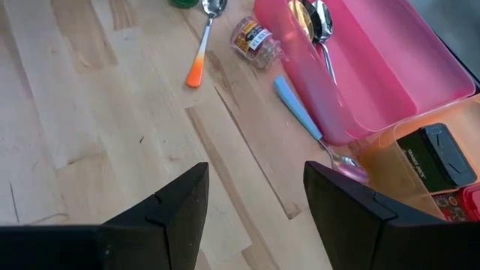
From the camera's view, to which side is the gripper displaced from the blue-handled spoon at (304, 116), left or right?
left
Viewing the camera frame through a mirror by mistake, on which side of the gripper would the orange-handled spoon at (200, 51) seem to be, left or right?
right
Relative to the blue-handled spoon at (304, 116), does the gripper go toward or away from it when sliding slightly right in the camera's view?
toward
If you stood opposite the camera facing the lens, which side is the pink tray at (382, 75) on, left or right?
left
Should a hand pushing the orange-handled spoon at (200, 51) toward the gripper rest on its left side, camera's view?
yes
